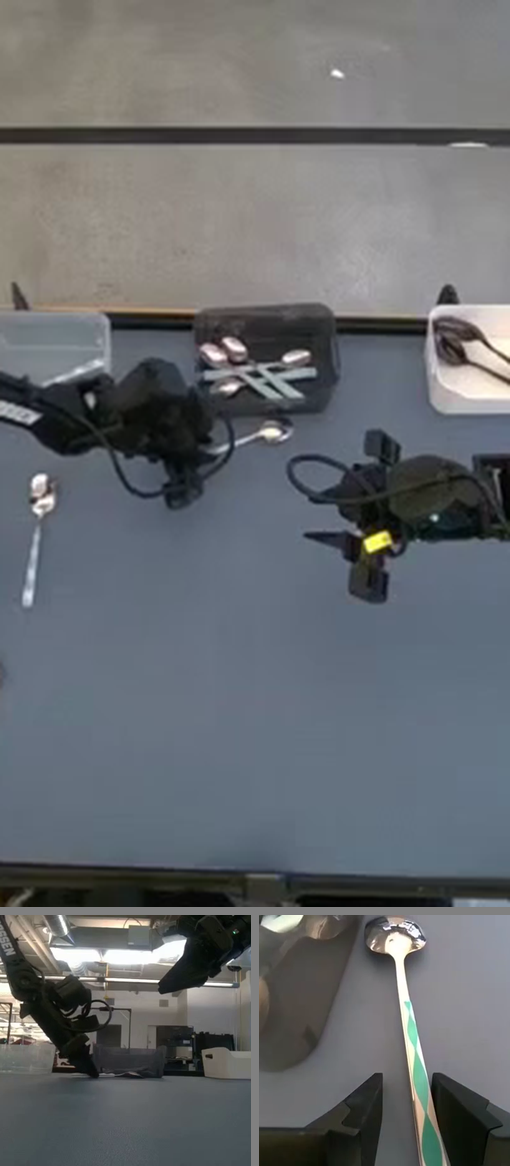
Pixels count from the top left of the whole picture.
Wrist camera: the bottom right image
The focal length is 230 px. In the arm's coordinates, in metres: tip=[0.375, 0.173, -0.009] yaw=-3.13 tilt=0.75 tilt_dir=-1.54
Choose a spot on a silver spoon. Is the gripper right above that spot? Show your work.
Silver spoon: pixel (407, 1026)
Going straight down, the gripper lands at: (406, 1082)
Gap right in the image ≈ 0.000 m
Gap up in the image ≈ 0.024 m
Image right, in the arm's axes = (cos(yaw), sin(yaw)) = (cos(-3.13), sin(-3.13)) = (-1.000, -0.012)
Image up, in the arm's axes = (-sin(yaw), cos(yaw)) = (0.012, -1.000)
Move = gap right × image right + gap up × image up = 0.000 × (-1.000, -0.012) + 0.024 × (0.012, -1.000) = (0.000, -0.024) m
New position = tip + move = (0.375, 0.173) + (0.000, -0.024) = (0.375, 0.149) m
Length of the move = √(0.000² + (-0.024)²) = 0.024 m
Lined up (within 0.02 m)? 0.024 ≥ 0.02, so no
